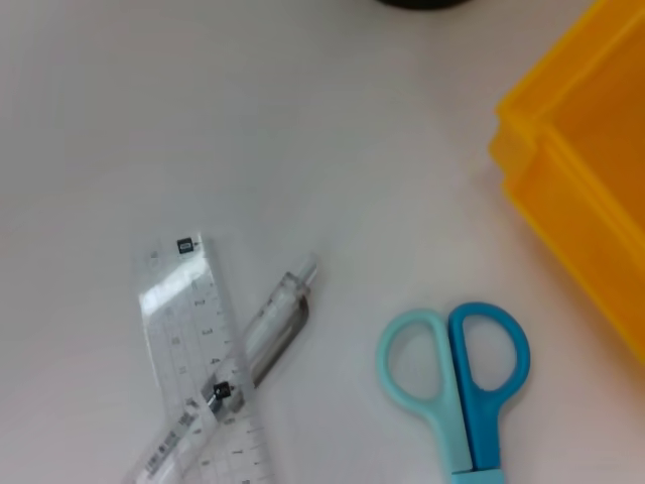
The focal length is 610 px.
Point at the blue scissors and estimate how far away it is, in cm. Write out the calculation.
Location: (462, 415)
Endpoints: (388, 393), (514, 393)
Apparent span = 514 - 388 = 126 px
Actual span ≈ 4.4 cm
Distance from the camera = focal length * actual span / apparent span = 610 * 4.4 / 126 = 21.3 cm
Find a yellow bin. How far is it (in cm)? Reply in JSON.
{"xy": [567, 146], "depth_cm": 18.6}
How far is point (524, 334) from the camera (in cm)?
21.9
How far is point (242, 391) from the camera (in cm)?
21.5
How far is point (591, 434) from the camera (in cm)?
21.4
